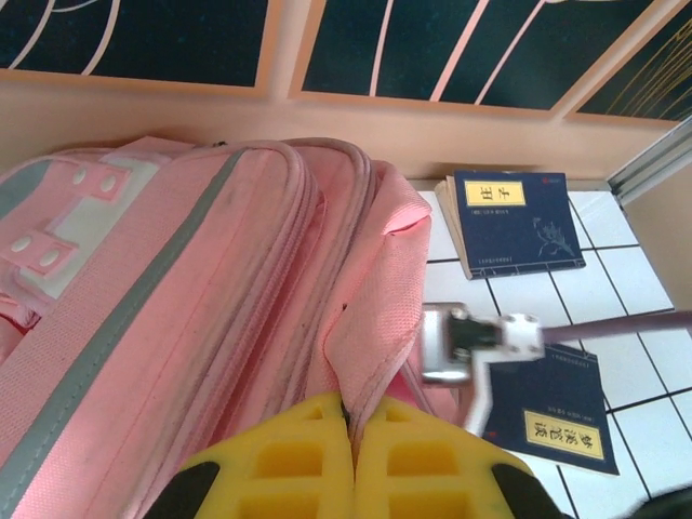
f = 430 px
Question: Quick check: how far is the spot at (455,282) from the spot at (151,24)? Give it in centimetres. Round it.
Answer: 38 cm

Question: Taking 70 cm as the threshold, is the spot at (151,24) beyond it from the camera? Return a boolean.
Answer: False

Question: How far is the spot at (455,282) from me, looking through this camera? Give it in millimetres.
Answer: 492 mm

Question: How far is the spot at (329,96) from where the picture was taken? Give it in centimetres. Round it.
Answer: 41 cm

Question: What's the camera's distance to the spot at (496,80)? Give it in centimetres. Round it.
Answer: 44 cm

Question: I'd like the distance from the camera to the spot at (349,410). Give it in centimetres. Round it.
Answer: 8 cm

